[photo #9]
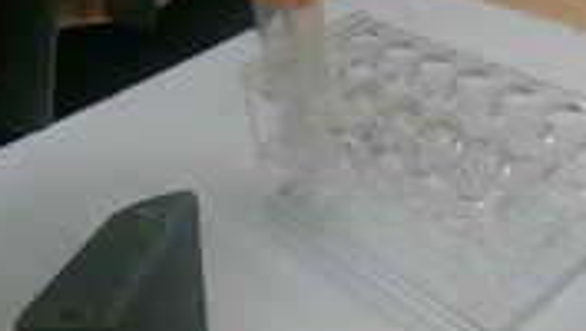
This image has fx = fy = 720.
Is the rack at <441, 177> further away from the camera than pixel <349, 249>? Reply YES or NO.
NO
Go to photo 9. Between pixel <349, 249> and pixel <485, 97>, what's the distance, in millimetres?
97 mm
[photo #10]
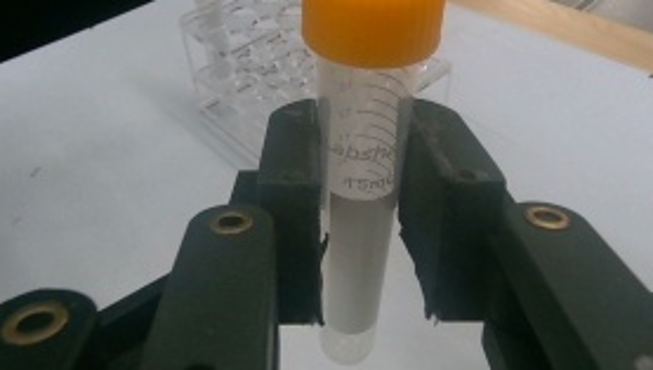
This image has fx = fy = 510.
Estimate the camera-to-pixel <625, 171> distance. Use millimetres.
315 mm
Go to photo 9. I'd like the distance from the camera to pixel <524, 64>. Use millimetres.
456 mm
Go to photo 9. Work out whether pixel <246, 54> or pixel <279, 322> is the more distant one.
pixel <246, 54>
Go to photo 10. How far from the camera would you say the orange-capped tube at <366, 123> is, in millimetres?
76 mm
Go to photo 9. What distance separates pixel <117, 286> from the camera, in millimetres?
77 mm
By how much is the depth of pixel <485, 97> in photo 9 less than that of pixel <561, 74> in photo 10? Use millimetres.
90 mm
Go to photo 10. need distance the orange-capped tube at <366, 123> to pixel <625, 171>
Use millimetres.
298 mm
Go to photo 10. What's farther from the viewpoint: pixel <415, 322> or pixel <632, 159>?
pixel <632, 159>
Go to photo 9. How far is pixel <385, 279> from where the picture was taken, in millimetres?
320 mm
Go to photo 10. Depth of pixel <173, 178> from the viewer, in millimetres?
325 mm
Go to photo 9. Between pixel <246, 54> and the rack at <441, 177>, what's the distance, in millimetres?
298 mm
